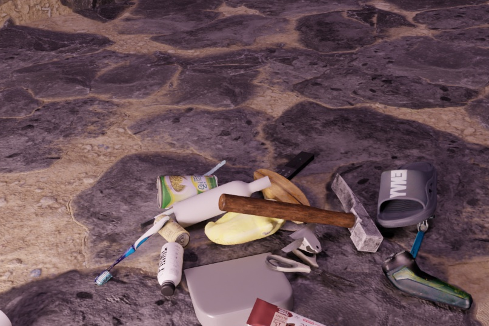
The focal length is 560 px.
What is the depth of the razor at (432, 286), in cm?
90.2
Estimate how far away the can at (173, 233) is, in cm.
107.3
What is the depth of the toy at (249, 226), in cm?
106.4
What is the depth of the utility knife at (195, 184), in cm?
120.4
